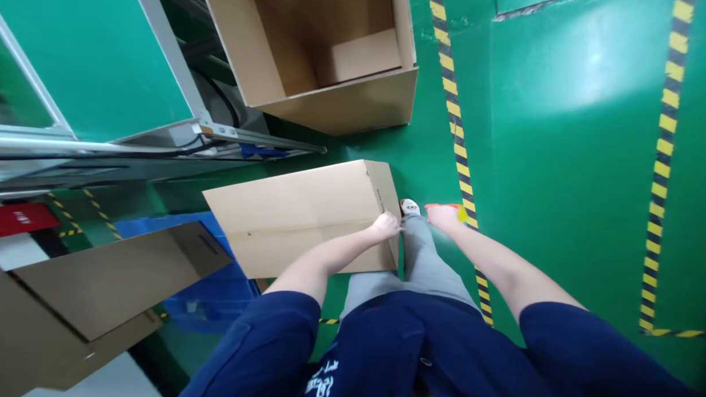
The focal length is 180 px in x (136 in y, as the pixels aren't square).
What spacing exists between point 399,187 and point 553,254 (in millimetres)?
974

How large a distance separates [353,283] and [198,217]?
1.55 meters

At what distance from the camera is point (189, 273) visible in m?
1.29

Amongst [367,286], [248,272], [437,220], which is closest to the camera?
[437,220]

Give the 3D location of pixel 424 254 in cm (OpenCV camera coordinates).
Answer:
(25.4, 26.2, 62.2)

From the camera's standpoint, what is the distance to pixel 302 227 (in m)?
0.62

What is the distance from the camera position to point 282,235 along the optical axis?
0.66 m

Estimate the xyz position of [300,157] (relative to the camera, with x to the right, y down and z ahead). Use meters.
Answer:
(-0.342, -0.358, 1.249)

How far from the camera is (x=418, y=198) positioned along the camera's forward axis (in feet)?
3.63

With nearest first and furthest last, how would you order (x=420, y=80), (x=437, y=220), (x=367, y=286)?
(x=437, y=220) → (x=367, y=286) → (x=420, y=80)

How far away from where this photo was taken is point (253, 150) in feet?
2.59

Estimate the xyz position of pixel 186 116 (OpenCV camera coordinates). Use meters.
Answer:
(-0.380, -0.253, 0.463)

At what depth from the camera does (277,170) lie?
1395 mm

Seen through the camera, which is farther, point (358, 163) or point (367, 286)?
point (367, 286)

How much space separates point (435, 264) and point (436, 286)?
10.4 cm

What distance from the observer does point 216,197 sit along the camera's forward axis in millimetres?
681

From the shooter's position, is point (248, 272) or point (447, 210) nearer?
point (447, 210)

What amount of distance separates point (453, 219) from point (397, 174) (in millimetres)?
700

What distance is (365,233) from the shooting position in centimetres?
40.8

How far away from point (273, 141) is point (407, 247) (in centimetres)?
75.5

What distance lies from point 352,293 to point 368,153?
933 millimetres

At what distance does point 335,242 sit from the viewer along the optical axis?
1.127ft
